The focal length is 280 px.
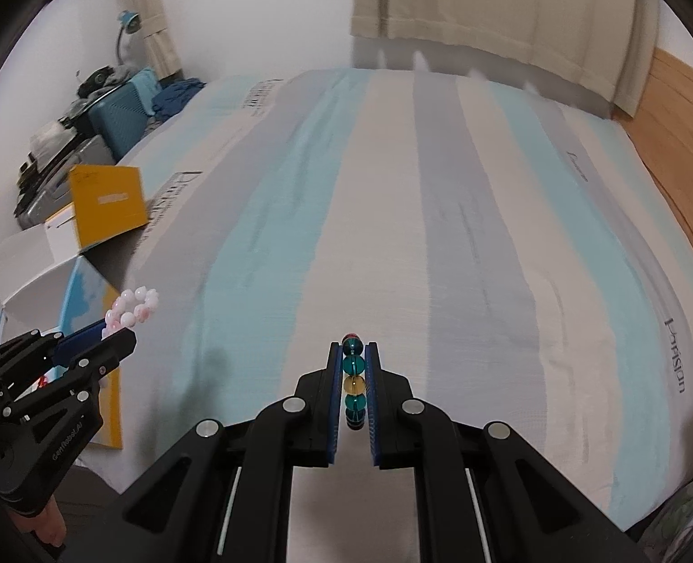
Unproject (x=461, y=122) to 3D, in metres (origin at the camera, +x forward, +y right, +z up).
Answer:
(0.609, 0.302, 0.425)

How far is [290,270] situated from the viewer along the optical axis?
35.1cm

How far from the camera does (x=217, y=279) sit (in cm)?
34.8

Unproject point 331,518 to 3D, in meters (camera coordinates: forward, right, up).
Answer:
(0.190, -0.017, -0.221)

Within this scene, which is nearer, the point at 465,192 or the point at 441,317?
the point at 441,317

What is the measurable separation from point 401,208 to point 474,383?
0.912ft

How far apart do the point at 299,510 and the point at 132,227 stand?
1.647 ft

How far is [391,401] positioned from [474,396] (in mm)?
222

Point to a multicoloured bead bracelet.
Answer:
(353, 377)

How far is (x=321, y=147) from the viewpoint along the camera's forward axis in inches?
21.60

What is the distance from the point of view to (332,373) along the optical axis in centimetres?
9.5

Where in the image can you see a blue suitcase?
[122, 110]

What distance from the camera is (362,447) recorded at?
230mm

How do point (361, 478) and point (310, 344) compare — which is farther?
point (310, 344)

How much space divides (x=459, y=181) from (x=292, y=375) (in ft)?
1.41

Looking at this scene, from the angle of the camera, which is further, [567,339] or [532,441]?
[567,339]

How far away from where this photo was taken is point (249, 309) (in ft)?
1.05

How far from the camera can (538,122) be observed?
62.6cm

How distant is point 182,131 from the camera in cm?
71.7
